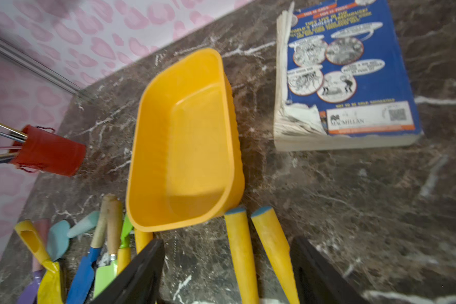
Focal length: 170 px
Input: How far are the pincers' tips from the book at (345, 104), in inches?
Output: Approx. 7.3 in
